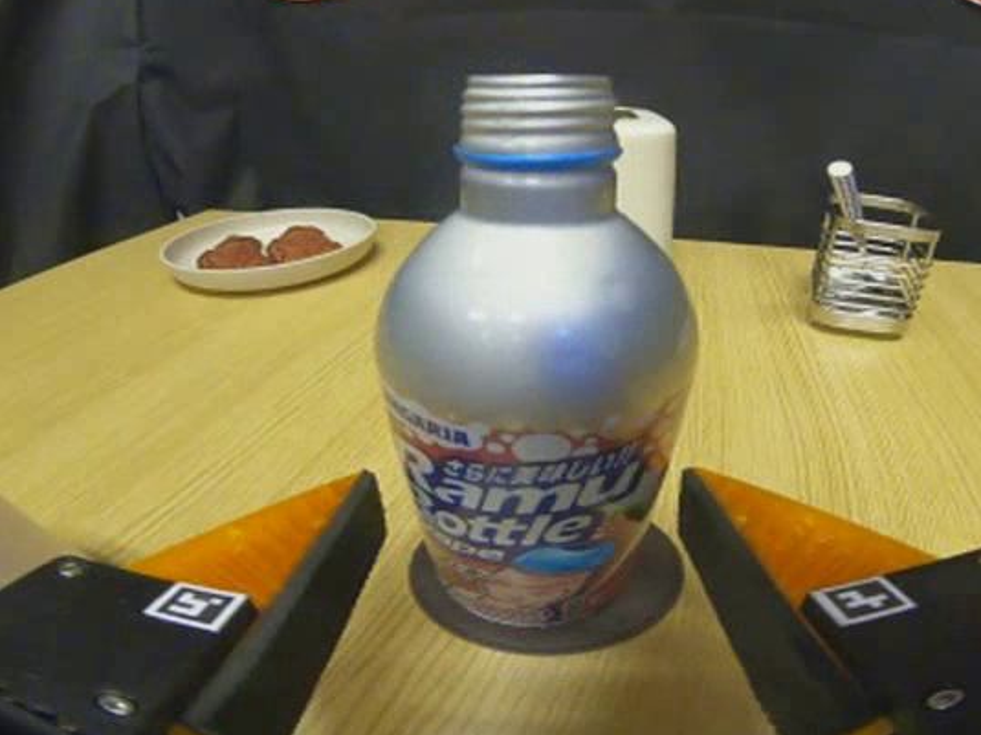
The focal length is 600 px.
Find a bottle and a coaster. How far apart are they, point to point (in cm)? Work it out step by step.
Bottle: pixel (534, 367), depth: about 10.6 cm
Coaster: pixel (646, 600), depth: about 17.3 cm
Offset across the image: about 11.4 cm
Depth offset = 17.3 - 10.6 = 6.7 cm
Total distance = sqrt(offset across the image^2 + depth offset^2) = sqrt(11.4^2 + 6.7^2) = 13.2 cm
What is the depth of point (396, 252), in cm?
56.6
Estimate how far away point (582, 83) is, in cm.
10.6
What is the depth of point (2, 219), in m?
0.638
